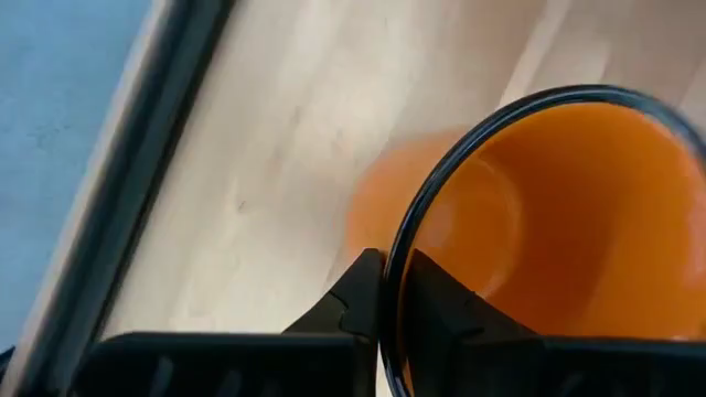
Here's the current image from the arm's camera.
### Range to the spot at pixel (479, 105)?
0.19 meters.

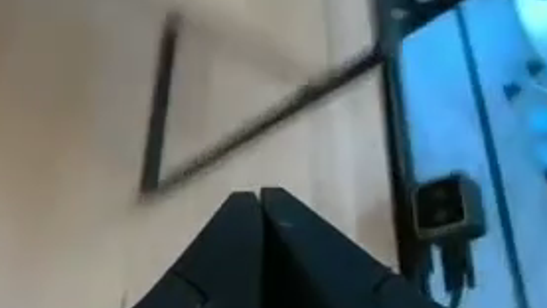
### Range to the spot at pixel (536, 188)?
2.96 meters.

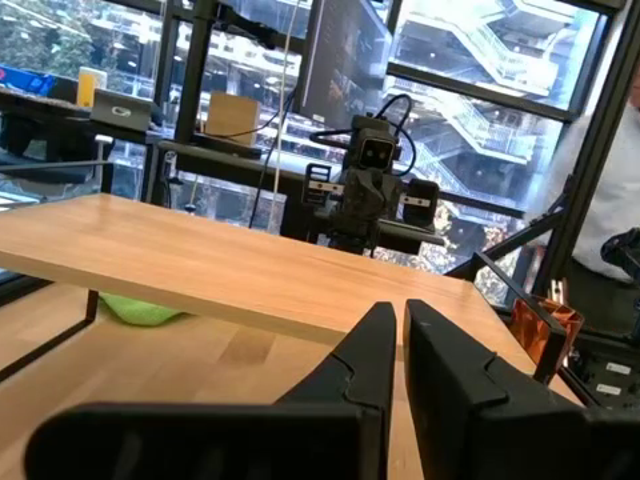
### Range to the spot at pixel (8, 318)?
0.47 meters.

